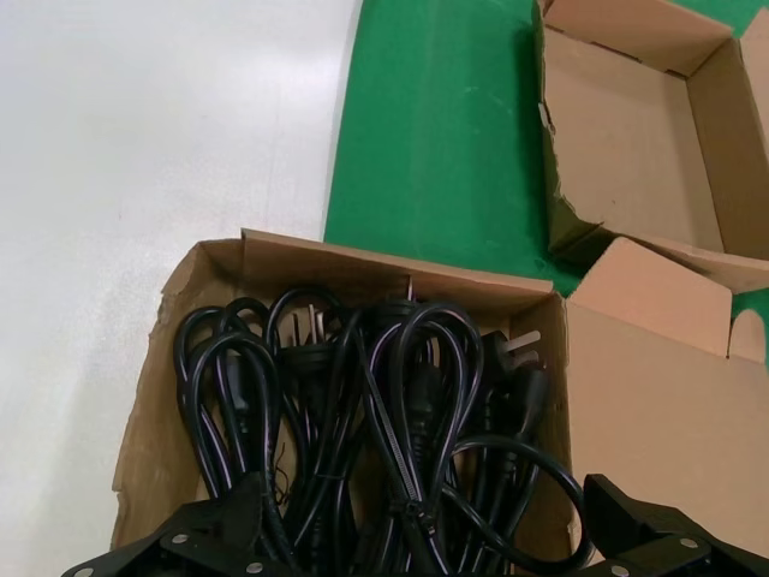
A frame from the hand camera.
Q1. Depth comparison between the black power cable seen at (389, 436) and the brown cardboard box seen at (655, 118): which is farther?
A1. the brown cardboard box

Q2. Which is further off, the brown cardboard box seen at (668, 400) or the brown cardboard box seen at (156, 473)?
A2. the brown cardboard box seen at (668, 400)

